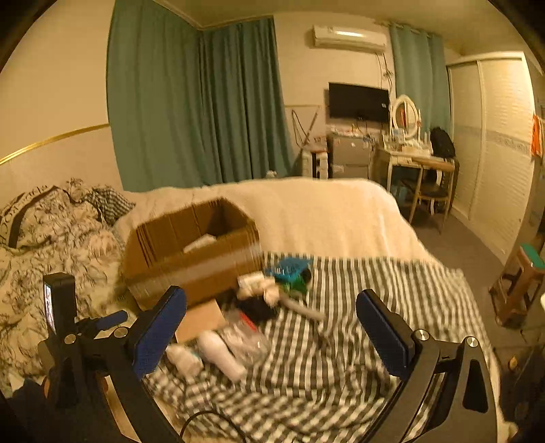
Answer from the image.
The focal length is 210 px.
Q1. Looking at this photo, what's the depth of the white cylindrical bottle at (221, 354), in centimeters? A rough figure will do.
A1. Depth: 28 cm.

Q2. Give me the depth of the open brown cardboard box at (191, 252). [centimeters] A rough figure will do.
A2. Looks like 33 cm.

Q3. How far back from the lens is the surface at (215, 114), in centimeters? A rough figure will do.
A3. Looks like 225 cm.

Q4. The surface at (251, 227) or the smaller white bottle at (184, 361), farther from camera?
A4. The surface at (251, 227) is the farther one.

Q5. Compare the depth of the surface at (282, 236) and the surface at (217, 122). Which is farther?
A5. The surface at (217, 122) is further.

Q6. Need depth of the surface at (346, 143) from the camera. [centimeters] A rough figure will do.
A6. About 188 cm from the camera.

